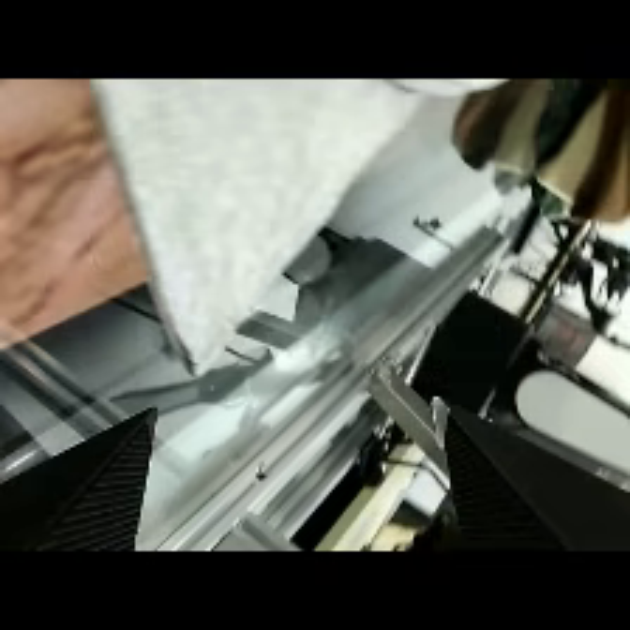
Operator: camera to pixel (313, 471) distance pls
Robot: 54.0cm
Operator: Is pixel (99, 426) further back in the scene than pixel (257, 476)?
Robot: No
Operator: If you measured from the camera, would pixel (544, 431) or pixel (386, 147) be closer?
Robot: Pixel (386, 147)
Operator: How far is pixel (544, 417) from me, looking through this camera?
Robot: 58.5cm
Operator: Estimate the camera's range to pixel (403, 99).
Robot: 29.9cm
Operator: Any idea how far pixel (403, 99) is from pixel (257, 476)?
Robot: 22.1cm
